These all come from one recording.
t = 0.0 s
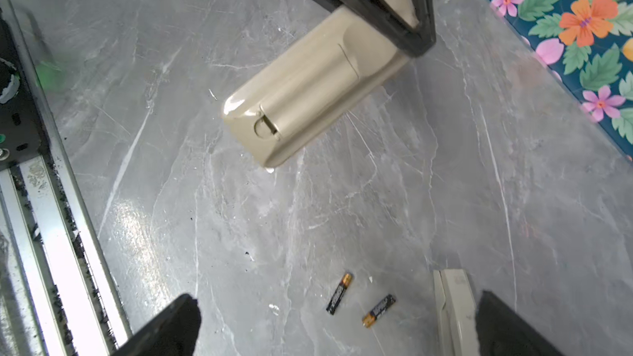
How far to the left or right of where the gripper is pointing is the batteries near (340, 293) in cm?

right 0.8

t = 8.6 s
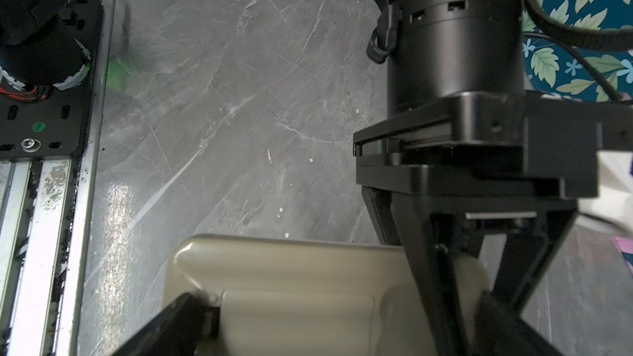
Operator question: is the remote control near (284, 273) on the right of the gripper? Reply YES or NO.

NO.

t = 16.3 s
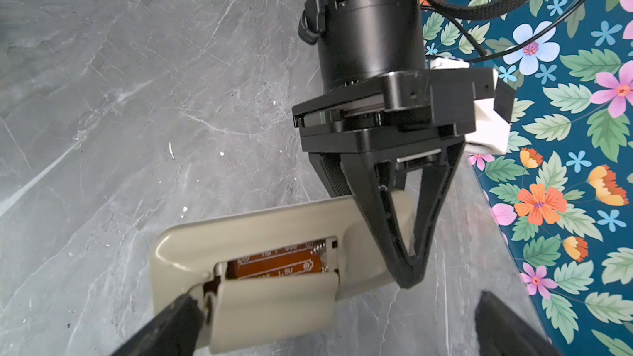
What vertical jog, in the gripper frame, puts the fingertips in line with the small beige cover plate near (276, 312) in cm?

down 2.8

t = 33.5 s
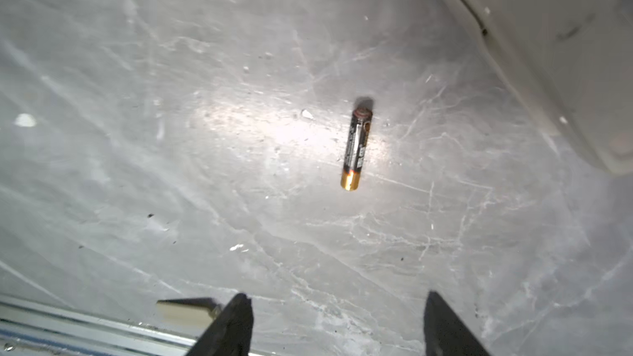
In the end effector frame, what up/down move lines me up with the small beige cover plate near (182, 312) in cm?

down 13.9

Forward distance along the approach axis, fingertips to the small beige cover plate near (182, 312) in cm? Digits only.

9.4

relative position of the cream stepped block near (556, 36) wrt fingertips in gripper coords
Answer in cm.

right 6.7, up 7.8 and forward 2.6

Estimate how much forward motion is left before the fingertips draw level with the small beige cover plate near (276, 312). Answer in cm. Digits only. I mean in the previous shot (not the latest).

1.7

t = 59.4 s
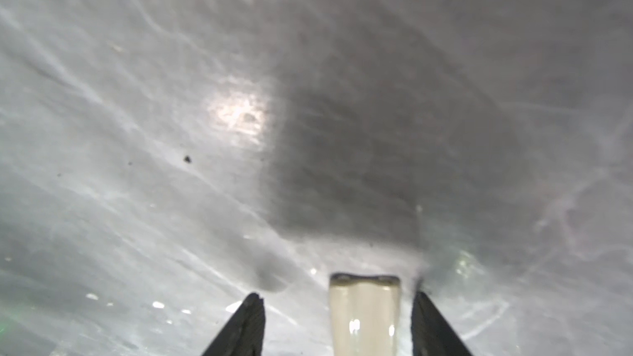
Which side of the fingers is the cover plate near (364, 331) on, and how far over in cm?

right 1.1

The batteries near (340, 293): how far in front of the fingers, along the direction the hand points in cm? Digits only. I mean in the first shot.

14.8

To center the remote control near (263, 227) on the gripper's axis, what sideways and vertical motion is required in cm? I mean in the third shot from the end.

left 3.0 and up 0.3

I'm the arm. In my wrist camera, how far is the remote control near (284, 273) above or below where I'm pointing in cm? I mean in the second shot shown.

up 0.2

